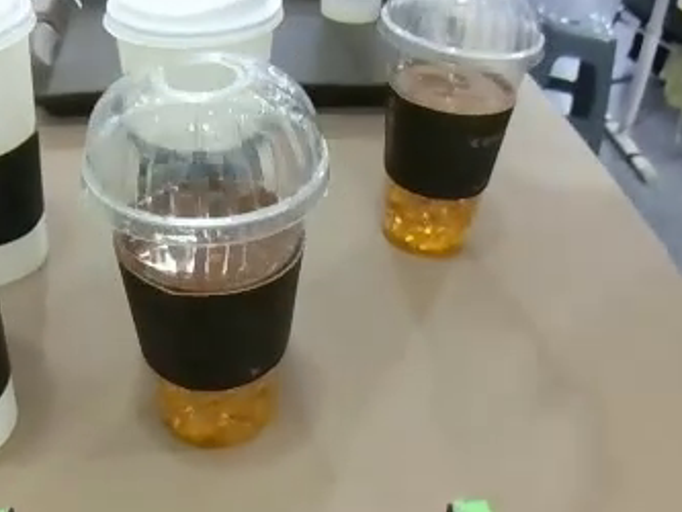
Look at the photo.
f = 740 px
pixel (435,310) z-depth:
431 millimeters
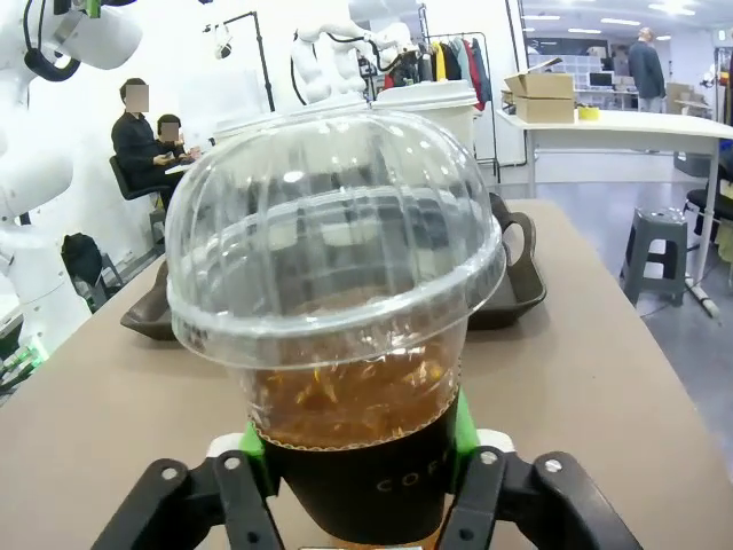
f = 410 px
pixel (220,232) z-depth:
79 millimeters
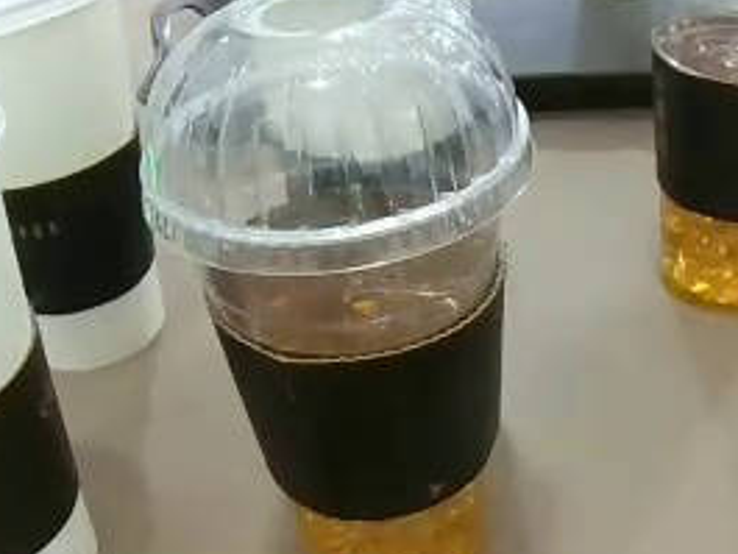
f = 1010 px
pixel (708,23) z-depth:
321 millimeters
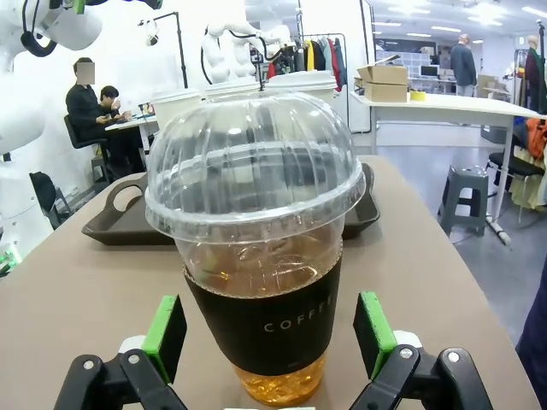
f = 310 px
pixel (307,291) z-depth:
120 millimeters
